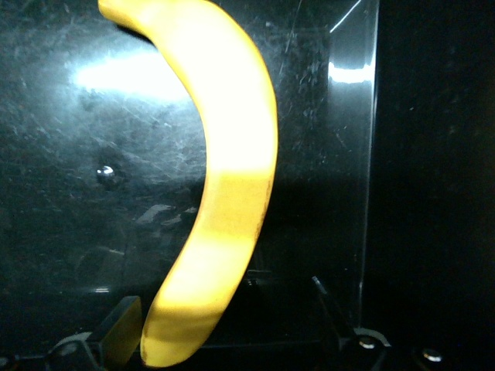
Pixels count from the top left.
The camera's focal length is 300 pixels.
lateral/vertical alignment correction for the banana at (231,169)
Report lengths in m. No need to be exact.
right 0.00 / up 0.07
